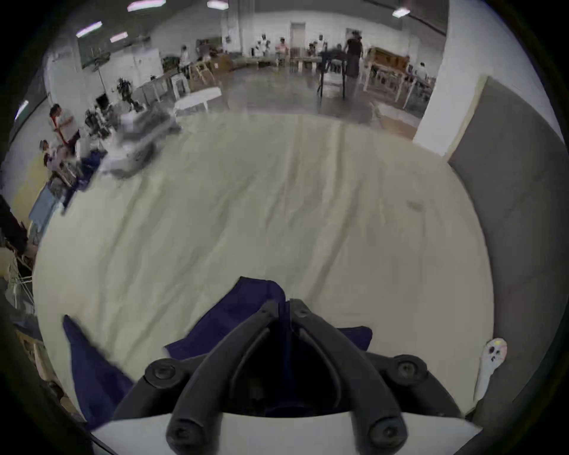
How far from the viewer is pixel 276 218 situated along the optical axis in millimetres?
278

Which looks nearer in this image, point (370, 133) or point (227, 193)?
point (227, 193)

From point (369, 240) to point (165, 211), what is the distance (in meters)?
0.388

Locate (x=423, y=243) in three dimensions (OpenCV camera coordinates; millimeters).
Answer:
(263, 29, 249)

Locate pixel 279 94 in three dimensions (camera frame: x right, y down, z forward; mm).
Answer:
(-91, -2200, 2216)

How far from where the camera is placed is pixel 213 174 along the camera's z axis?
0.341 m

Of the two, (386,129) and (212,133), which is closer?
(212,133)

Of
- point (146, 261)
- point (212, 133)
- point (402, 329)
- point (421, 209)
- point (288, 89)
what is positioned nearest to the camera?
point (402, 329)

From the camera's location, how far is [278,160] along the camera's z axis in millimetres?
359

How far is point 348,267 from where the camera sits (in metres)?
0.233

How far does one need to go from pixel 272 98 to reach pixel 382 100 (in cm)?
229.2

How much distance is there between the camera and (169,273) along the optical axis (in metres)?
0.226

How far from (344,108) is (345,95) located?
945 millimetres

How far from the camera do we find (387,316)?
19.1 cm

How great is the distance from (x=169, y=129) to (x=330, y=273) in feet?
2.147

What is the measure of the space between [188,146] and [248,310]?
486 mm

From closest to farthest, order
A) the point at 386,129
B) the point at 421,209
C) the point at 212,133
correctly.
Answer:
the point at 421,209 < the point at 212,133 < the point at 386,129

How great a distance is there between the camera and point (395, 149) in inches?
16.54

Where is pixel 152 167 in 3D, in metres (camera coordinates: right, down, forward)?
(-0.391, -0.181, 0.379)

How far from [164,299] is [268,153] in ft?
1.199

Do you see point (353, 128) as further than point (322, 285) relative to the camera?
Yes

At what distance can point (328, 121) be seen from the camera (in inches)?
19.38

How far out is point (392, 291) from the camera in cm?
20.9
